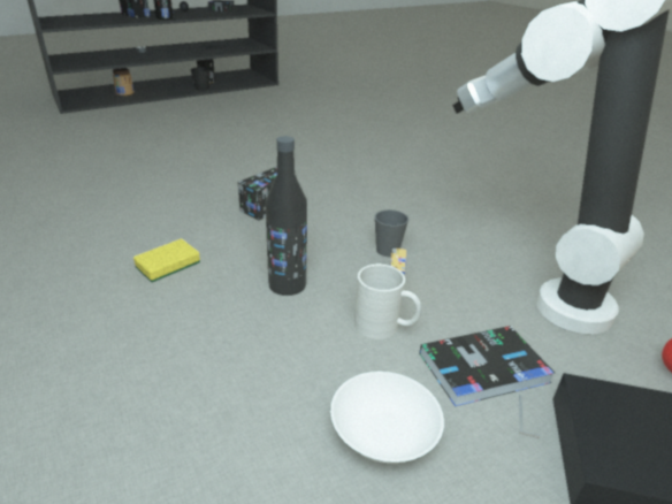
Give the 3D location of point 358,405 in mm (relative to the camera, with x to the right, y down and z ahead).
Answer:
(32, 228, 755)

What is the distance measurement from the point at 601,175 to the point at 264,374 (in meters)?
0.614

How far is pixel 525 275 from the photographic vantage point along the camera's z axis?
1083mm

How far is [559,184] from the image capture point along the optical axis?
1.471 metres

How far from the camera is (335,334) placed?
2.958 feet

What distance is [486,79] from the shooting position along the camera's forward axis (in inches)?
35.54

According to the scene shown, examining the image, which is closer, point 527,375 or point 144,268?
point 527,375

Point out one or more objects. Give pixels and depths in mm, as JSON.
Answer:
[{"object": "sponge", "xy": [166, 260], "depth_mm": 1025}, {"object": "box", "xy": [656, 462], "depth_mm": 646}, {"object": "bowl", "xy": [387, 417], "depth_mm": 749}, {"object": "mug", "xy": [381, 304], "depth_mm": 854}]

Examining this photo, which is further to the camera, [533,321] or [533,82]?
[533,321]

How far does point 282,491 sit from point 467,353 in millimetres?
373

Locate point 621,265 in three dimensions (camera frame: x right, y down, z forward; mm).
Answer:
(458, 23, 853)

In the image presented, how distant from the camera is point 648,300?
1.028 metres

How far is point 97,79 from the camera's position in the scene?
2257mm

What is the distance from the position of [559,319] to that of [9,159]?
5.051 feet

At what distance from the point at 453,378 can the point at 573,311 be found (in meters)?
0.288

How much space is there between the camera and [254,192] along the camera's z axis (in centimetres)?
119.8

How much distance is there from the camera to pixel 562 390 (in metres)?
0.761
